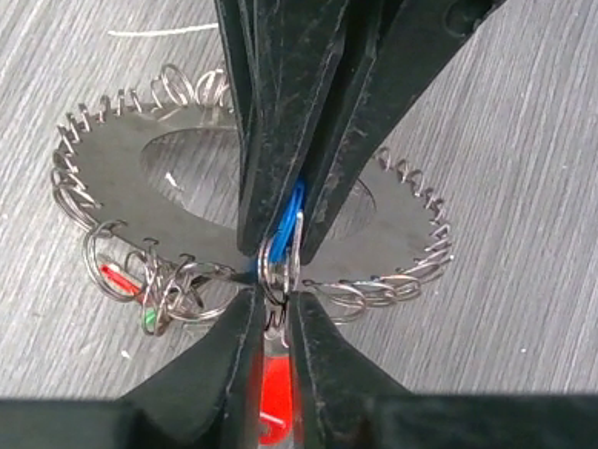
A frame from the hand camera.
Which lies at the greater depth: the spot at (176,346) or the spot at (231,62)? The spot at (176,346)
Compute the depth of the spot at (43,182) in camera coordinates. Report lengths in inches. About 10.2 inches
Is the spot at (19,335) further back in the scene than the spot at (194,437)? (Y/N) Y
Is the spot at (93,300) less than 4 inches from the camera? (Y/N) N
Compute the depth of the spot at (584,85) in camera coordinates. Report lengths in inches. About 12.7 inches
